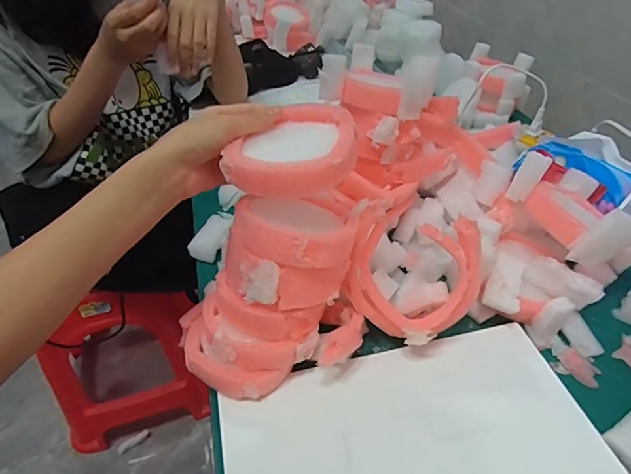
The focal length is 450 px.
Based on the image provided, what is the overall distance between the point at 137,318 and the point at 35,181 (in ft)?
1.079

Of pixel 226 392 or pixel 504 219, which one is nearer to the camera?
pixel 226 392

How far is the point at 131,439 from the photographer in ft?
3.675

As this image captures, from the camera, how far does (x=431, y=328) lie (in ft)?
1.296

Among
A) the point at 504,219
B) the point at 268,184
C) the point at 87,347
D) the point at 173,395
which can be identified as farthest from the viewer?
the point at 87,347

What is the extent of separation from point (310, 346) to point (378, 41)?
75.9 centimetres

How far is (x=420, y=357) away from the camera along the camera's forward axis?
0.420 metres

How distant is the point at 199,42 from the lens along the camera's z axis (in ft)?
1.918

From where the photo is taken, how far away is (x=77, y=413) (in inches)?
40.56

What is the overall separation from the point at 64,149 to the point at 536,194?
0.668 m

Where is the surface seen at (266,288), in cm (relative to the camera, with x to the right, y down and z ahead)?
(-3.8, 4.0, 35.0)

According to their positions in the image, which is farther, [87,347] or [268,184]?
[87,347]

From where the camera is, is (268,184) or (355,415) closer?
(268,184)

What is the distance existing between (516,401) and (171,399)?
3.020ft

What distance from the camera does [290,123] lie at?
37.1cm

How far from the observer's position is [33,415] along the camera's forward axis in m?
1.170

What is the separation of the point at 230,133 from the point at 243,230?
0.077m

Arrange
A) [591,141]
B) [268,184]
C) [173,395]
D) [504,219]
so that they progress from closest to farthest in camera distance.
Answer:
[268,184] → [504,219] → [591,141] → [173,395]

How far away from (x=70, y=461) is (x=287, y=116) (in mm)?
1123

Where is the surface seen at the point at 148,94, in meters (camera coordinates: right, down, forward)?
(-0.288, -0.246, 0.773)

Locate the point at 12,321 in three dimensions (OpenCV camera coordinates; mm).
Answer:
(-199, 55, 294)

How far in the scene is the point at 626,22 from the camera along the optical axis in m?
0.737

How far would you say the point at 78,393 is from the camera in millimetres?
997
